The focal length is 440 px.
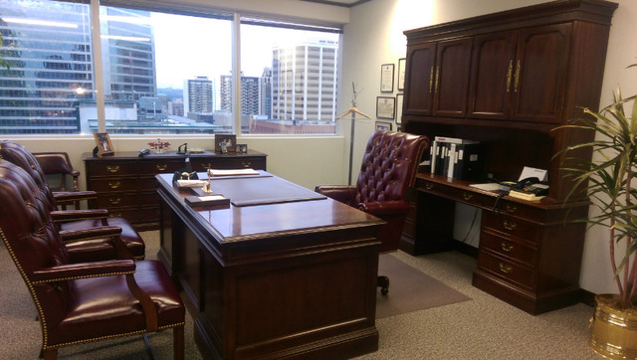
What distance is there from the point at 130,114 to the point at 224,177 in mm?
2385

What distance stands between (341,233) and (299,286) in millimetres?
354

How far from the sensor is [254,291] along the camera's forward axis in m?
2.14

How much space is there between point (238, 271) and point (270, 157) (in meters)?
3.89

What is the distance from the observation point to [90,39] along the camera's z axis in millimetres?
4836

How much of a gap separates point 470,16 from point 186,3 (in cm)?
318

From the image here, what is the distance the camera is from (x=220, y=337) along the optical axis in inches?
86.4

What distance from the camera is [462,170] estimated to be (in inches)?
154

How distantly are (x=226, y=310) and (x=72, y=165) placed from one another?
361 cm

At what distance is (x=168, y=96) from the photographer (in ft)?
17.6

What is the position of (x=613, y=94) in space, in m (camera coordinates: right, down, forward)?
(1.92, -0.55, 2.86)

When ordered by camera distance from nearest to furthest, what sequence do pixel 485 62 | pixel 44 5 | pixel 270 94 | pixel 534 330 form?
pixel 534 330 < pixel 485 62 < pixel 44 5 < pixel 270 94

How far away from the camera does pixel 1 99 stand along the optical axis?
4.56 m

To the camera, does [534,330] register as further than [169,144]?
No

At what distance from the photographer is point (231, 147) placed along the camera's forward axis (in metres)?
5.32

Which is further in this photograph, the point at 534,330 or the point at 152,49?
the point at 152,49

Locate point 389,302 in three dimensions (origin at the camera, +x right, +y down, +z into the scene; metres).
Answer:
(0.52, 0.90, 3.20)

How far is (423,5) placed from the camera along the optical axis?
468cm

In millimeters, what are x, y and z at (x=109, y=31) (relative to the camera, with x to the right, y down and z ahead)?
(-2338, -1668, 4922)

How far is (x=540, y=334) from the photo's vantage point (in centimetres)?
283

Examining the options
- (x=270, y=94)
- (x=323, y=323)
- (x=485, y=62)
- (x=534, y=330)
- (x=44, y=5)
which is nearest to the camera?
(x=323, y=323)

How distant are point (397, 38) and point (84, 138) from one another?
3.71 metres

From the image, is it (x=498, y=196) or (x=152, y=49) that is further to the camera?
(x=152, y=49)
